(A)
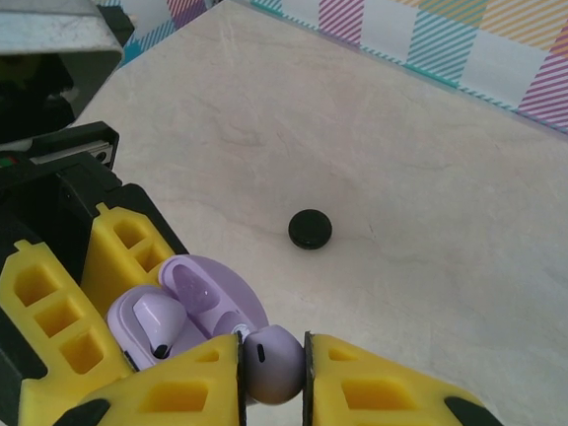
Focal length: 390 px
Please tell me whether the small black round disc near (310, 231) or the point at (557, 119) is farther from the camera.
The point at (557, 119)
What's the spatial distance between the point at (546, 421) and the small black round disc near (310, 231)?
Approximately 10.6 inches
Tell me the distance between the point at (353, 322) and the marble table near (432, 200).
Approximately 7.1 inches
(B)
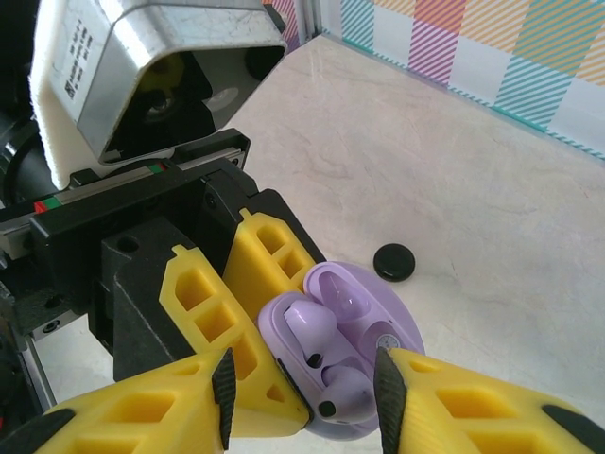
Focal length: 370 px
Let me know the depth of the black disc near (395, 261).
Approximately 17.4 inches
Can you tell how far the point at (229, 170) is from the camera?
Approximately 5.4 inches
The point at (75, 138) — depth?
Approximately 4.1 inches
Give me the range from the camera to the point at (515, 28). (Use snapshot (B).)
Approximately 19.9 inches
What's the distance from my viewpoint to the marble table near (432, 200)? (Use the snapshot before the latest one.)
Approximately 18.4 inches
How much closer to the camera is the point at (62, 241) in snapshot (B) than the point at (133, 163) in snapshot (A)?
17.3 inches
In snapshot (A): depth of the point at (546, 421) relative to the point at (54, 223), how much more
Approximately 7.9 inches
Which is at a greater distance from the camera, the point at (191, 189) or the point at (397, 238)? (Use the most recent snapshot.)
The point at (397, 238)
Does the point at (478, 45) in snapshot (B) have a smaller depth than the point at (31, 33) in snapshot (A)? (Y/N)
N
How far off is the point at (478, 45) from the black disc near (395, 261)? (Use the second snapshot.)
Approximately 14.8 inches
